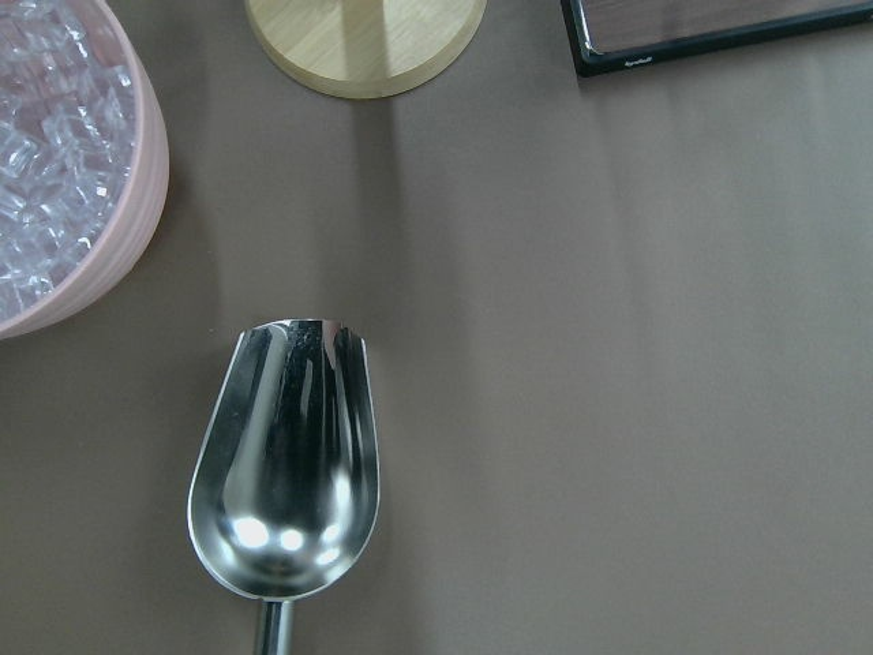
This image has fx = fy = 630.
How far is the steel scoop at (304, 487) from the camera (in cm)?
32.0
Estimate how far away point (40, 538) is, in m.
0.36
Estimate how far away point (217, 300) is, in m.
0.37
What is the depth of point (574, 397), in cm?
35.2
